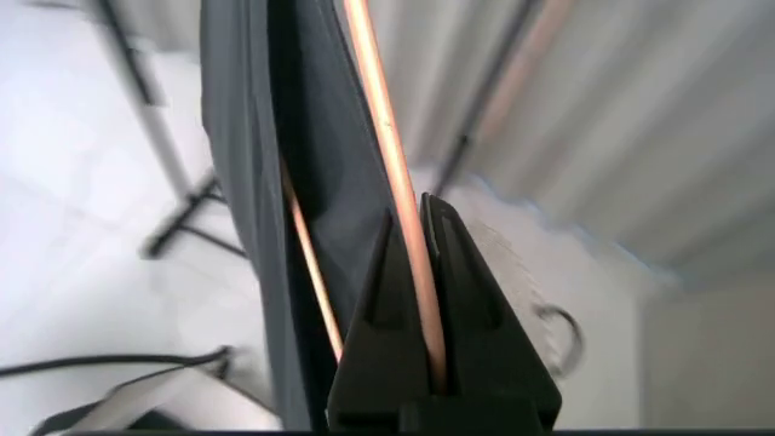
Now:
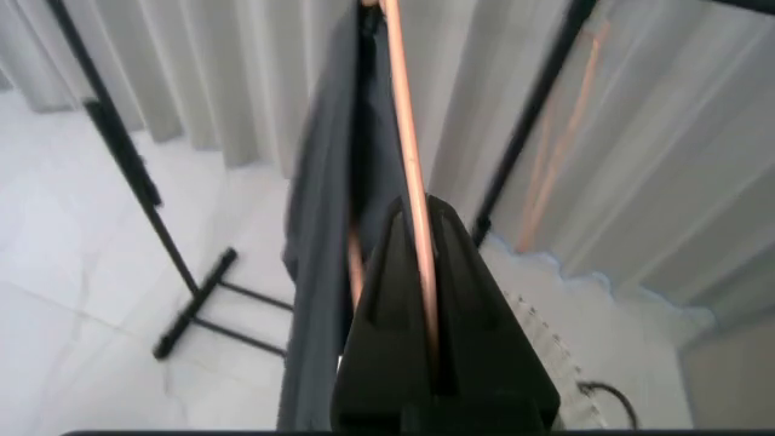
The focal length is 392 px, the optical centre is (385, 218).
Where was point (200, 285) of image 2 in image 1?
[193, 195]
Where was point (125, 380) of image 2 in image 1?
[117, 273]
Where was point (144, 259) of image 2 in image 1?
[140, 165]
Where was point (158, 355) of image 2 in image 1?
[149, 254]
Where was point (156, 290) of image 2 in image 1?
[150, 195]
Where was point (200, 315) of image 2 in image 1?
[189, 223]
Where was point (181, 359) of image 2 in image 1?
[172, 260]
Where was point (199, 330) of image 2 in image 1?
[188, 236]
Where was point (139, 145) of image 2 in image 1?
[139, 54]
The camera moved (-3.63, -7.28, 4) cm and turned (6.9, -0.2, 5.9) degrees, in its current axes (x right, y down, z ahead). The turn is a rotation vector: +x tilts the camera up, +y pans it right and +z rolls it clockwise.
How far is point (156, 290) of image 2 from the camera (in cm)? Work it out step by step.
In image 1: (150, 195)
Lens distortion: small
Without the rotation = (150, 195) rotated by (-6.9, 0.2, -5.9) degrees = (152, 266)
Shift in y = 266 − 290 = -24 px
Pixels from centre = 266 − 218 = 48 px
Depth = (focal length × move down − pixels from centre × move ahead) ÷ shift = (392 × (-7.28) − 48 × 4) ÷ (-24) = (-2853.76 − 192) ÷ (-24) = -3045.76 ÷ (-24) = 126.9 cm
